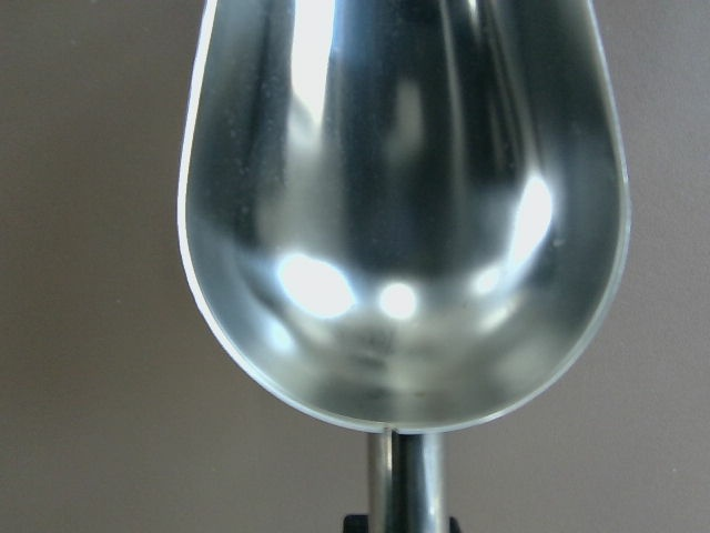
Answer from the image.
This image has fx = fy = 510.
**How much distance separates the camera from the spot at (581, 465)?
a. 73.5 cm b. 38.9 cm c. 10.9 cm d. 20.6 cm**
d

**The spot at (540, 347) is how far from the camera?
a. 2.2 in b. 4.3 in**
b

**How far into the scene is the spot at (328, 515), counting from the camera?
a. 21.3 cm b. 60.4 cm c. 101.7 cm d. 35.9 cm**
a

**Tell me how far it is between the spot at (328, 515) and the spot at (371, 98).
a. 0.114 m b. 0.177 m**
b

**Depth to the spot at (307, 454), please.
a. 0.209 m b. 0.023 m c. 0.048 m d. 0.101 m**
a

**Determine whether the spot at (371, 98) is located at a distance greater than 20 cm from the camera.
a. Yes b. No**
b

